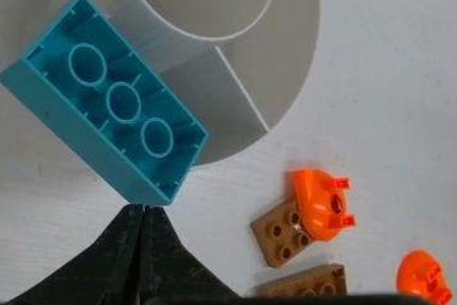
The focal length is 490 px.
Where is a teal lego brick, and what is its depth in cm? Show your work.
Location: (82, 78)
Edge pixels: (40, 36), (184, 178)
Apparent span = √((184 - 40)² + (178 - 36)²) = 202 px
Physical span ≈ 6.1 cm
Depth = focal length · physical span / apparent span = 490 · 6.1 / 202 = 14.8 cm
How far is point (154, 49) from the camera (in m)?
0.18
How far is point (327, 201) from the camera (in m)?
0.32
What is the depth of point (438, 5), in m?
0.40
